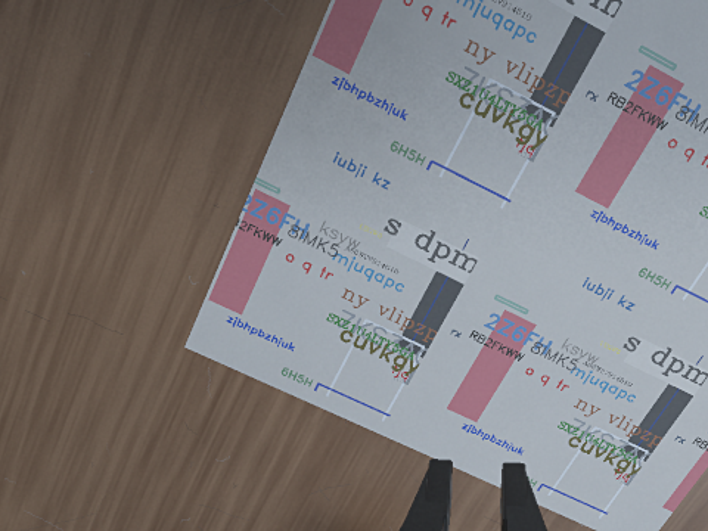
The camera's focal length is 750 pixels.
The in-plane displacement between the gripper axis and the sheet of paper at <573, 224> amounts to 32mm to the right and 24mm up.
To line up with pixel <49, 347>, the gripper must shift left.
The distance separating pixel <537, 83> from the fingertips is 140mm.
The along-axis distance from the fingertips to the sheet of paper at <573, 224> works out to 119mm.
The gripper's remaining advance to be level with pixel <49, 347> is 118mm.
